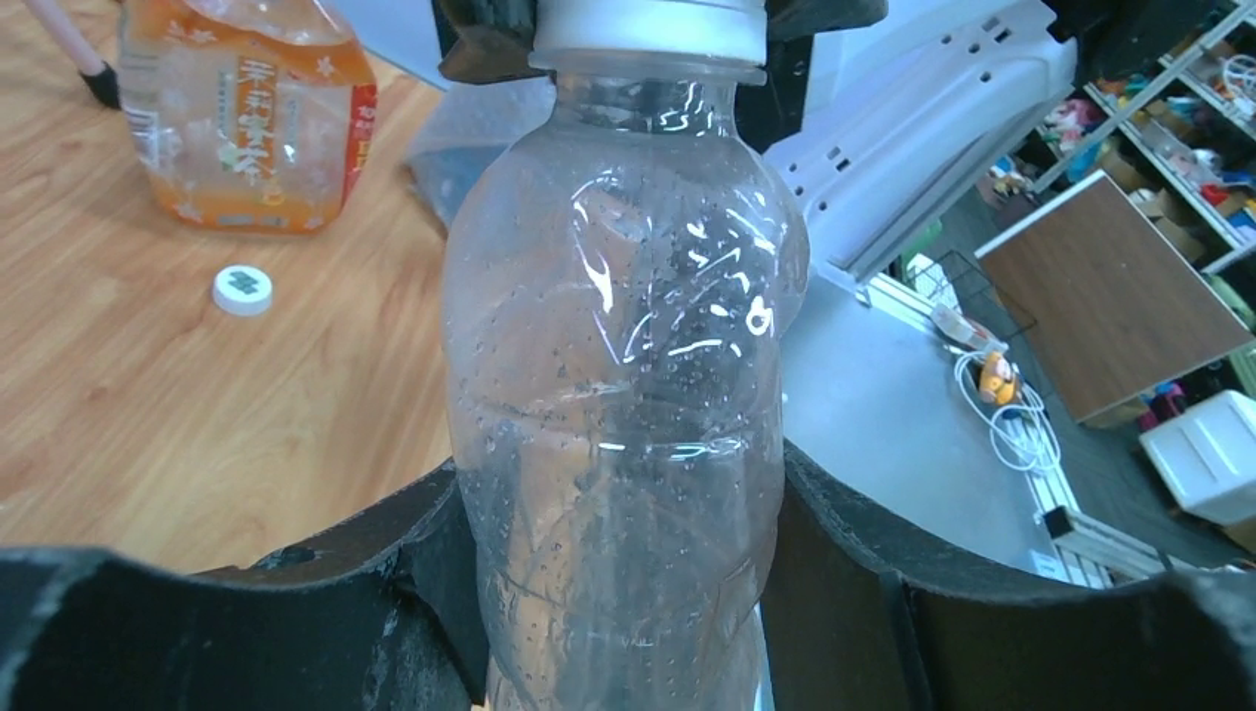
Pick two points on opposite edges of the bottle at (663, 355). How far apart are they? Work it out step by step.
Real size ≈ 4.6 cm
Opposite edges: (446, 355), (781, 355)
Apparent size = 781 - 446 = 335 px
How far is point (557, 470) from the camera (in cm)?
8.2
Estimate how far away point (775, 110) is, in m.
0.267
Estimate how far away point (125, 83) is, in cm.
32.3
